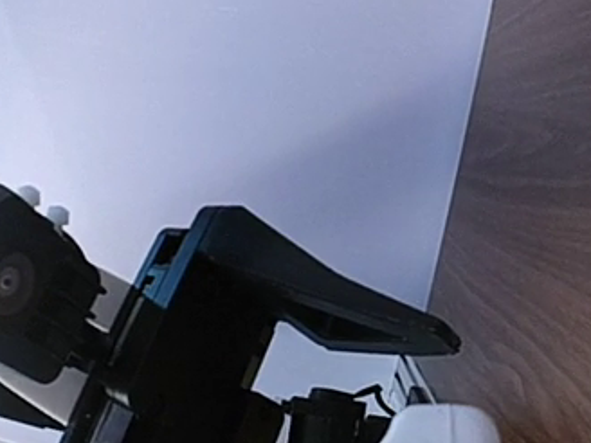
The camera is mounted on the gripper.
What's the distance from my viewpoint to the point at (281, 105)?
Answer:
73.4 centimeters.
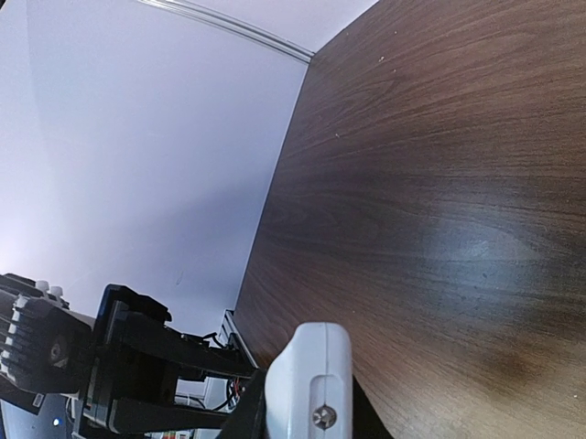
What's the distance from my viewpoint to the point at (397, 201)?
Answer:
30.5 centimeters.
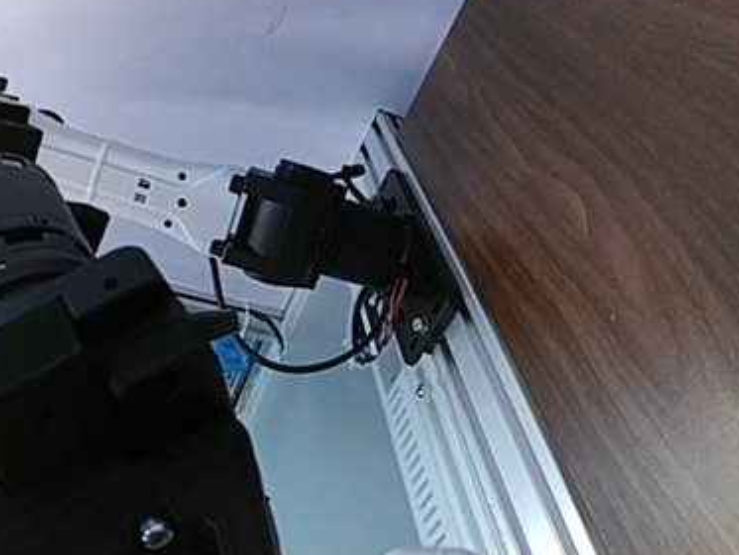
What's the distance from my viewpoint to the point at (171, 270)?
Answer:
72.9 centimeters.
